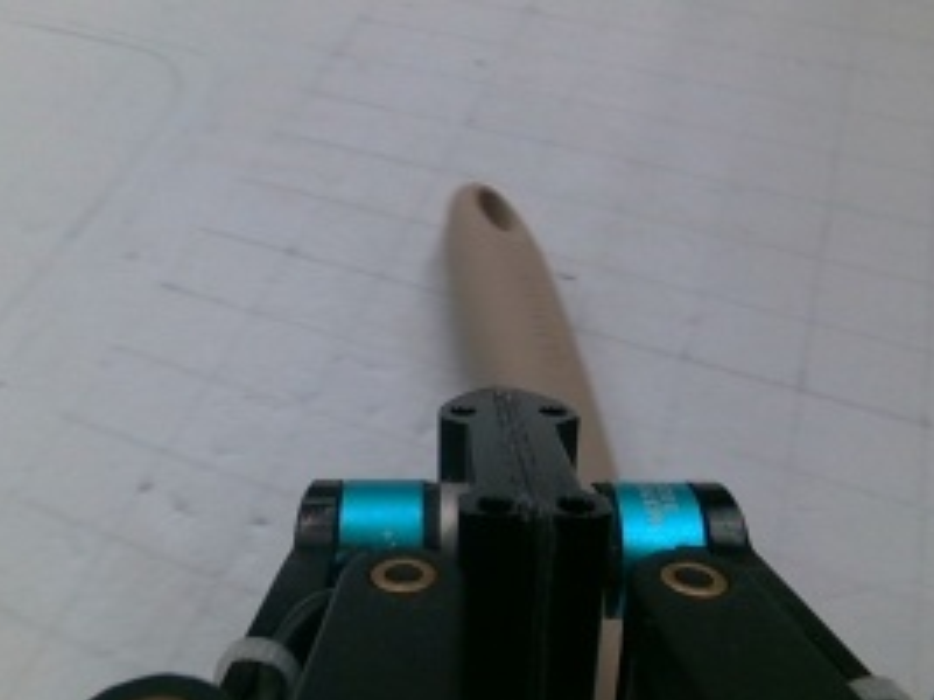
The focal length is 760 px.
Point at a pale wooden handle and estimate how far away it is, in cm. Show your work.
Position in the image: (512, 316)
Edge pixels: (472, 356), (567, 322)
Apparent size = sqrt((567 - 472)**2 + (356 - 322)**2) = 101 px
Actual size ~ 2.2 cm
Distance = focal length * actual size / apparent size = 760 * 2.2 / 101 = 16.6 cm
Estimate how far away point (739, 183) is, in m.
0.190
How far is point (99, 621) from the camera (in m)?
0.136
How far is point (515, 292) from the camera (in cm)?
16.3
